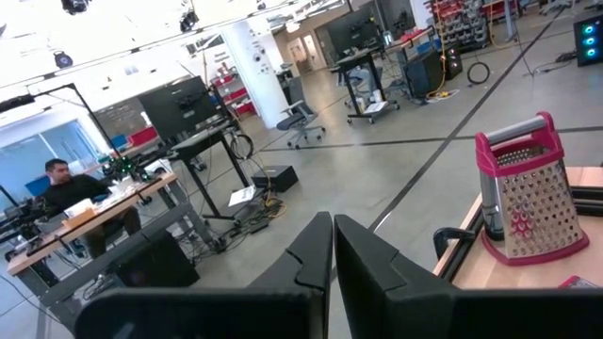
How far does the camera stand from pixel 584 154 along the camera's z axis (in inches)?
79.37

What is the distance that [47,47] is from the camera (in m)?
4.07

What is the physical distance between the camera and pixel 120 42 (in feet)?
14.81

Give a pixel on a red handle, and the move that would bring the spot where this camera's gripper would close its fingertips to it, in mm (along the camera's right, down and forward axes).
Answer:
(486,158), offset (294, -42, 396)

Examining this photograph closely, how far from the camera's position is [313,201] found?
301.7cm

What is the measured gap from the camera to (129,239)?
243.3 centimetres

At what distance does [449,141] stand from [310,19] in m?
3.89

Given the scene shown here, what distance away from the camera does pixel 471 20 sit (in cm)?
479.1

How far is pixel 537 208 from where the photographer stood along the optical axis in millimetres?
502

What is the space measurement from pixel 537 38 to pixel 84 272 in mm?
6532

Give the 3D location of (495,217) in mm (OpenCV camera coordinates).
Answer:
(345, 81, 547)

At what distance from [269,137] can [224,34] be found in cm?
193.5

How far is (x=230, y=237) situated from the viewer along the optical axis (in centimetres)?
305.4

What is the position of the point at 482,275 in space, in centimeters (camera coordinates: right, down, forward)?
(32.5, 18.7, 55.0)

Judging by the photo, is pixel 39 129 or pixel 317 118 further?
pixel 317 118

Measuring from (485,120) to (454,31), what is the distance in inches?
103.05

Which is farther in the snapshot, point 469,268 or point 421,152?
point 421,152

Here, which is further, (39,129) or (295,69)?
(295,69)
